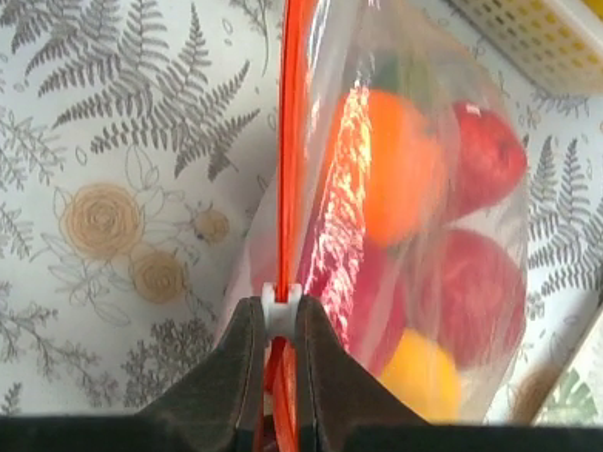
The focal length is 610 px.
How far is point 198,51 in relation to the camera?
0.34 meters

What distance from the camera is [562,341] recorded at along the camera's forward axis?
0.39m

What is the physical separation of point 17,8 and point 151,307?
171 millimetres

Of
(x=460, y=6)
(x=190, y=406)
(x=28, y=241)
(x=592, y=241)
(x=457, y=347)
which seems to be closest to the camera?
(x=190, y=406)

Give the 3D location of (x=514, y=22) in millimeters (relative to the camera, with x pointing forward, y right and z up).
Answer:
(341, 119, 114)

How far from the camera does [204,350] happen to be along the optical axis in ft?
1.07

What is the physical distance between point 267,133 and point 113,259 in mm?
110

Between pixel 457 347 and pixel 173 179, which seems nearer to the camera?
pixel 457 347

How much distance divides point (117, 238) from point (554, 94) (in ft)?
0.93

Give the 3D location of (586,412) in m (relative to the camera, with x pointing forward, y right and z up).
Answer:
(0.386, 0.182, -0.119)

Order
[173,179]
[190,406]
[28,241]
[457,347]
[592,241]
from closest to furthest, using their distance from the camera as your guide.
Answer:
1. [190,406]
2. [457,347]
3. [28,241]
4. [173,179]
5. [592,241]

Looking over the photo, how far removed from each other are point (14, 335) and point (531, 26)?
0.32 metres

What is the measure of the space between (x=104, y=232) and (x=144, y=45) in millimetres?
104

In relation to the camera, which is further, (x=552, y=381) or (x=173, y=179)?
(x=552, y=381)

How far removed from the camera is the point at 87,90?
0.32 metres

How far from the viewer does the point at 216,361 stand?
10.1 cm

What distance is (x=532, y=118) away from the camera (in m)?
0.40

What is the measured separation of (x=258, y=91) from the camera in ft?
1.13

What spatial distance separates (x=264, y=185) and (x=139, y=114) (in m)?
0.08

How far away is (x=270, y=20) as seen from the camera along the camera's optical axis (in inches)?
13.79

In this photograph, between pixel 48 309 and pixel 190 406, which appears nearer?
pixel 190 406

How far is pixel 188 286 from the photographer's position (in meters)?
0.33

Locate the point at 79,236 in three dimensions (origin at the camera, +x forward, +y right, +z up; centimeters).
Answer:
(31.2, -11.6, -0.6)
